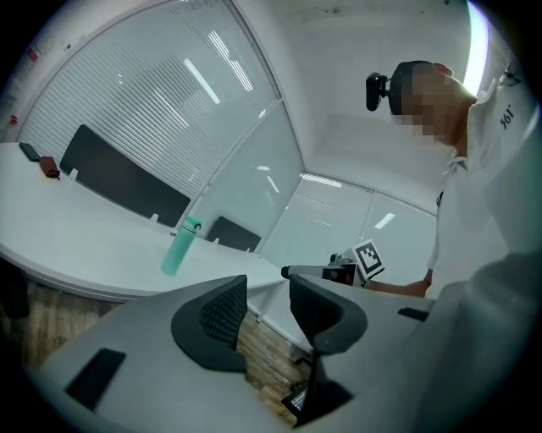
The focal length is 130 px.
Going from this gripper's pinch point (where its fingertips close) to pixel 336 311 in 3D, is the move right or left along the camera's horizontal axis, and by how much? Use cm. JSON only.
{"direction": "right", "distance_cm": 2.5}

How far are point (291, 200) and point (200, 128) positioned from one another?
161.8 cm

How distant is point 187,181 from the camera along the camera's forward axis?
0.77 meters

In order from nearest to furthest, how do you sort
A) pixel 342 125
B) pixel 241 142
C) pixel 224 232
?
pixel 241 142 → pixel 224 232 → pixel 342 125

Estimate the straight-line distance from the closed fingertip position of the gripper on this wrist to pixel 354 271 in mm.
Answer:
165

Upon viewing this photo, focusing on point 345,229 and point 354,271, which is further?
point 345,229

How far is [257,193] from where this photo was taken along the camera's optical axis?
141.2 centimetres

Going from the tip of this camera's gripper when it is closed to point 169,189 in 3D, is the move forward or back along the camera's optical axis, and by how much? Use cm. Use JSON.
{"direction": "forward", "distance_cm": 55.6}

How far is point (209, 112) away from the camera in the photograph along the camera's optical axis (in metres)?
0.69

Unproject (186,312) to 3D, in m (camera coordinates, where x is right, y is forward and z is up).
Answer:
(-0.036, 0.041, -0.042)

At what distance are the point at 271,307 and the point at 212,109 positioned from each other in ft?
7.00

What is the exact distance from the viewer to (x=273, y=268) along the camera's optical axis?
150.5cm

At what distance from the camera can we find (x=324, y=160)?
2068 mm

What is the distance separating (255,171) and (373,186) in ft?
5.68

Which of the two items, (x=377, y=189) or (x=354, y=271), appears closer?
(x=354, y=271)

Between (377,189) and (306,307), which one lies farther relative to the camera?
(377,189)

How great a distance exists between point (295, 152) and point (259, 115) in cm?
84.8

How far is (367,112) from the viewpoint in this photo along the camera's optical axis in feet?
4.98

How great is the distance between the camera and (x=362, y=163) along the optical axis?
1.78m

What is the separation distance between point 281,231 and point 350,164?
1598 mm

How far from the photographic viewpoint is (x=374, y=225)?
1.43 meters

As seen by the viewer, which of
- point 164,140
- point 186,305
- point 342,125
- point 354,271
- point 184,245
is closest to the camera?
point 186,305

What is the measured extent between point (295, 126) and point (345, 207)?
130.0 centimetres

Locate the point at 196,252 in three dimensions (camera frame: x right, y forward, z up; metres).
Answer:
(-0.458, 0.715, -0.234)

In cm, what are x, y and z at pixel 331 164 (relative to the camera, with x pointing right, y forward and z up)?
(104.1, 198.5, 86.6)

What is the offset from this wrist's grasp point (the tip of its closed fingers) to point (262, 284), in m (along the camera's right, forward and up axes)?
(-0.063, 0.742, -0.449)

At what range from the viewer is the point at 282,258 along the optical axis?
1754mm
